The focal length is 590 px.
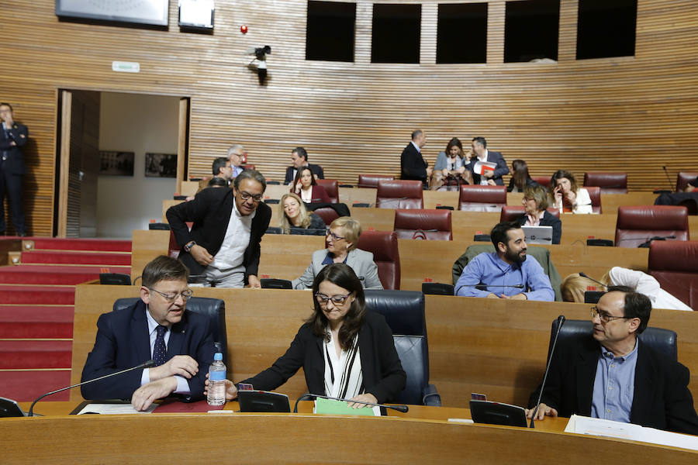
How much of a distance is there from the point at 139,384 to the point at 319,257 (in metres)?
1.78

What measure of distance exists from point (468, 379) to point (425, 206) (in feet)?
13.6

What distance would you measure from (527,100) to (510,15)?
73.3 inches

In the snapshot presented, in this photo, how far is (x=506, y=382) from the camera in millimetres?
2586

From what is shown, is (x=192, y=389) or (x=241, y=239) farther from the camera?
(x=241, y=239)

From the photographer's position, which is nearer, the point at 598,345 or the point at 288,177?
the point at 598,345

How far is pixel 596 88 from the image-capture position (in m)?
7.60

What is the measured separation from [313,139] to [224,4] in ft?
7.04

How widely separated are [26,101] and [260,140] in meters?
2.96

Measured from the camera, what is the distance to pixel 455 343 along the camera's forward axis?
266 cm

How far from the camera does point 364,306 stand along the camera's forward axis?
217 cm

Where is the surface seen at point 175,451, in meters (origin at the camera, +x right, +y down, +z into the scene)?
(-0.39, 0.49, 1.34)

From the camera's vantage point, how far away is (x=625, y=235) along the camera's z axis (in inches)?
187

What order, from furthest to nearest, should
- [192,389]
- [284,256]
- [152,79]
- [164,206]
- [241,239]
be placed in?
[152,79]
[164,206]
[284,256]
[241,239]
[192,389]

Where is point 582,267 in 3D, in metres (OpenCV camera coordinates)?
(1.60, 0.24, 4.07)

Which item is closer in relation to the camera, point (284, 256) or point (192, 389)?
point (192, 389)

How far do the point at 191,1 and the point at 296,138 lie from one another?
7.34ft

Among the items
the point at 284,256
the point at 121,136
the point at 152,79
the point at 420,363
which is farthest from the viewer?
the point at 121,136

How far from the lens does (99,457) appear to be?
1.30 m

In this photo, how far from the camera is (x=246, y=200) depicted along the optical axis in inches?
120

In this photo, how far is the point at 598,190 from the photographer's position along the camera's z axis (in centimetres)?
615

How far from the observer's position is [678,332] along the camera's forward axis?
246cm

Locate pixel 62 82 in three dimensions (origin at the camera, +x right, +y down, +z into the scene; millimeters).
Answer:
(-3652, -1913, 7551)
